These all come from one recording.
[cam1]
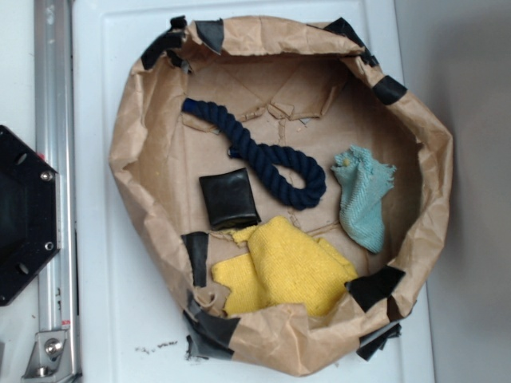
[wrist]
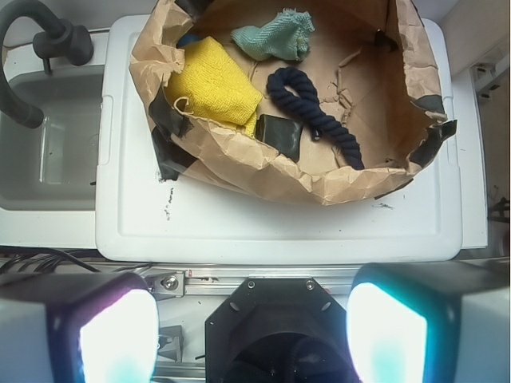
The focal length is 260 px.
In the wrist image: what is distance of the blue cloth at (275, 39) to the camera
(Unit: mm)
268 millimetres
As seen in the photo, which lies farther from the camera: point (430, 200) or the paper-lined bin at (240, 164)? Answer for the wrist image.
point (430, 200)
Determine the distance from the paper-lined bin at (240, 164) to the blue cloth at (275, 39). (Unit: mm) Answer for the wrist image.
168 millimetres
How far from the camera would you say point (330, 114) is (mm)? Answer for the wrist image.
296 millimetres
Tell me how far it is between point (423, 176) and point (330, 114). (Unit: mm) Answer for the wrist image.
126 millimetres
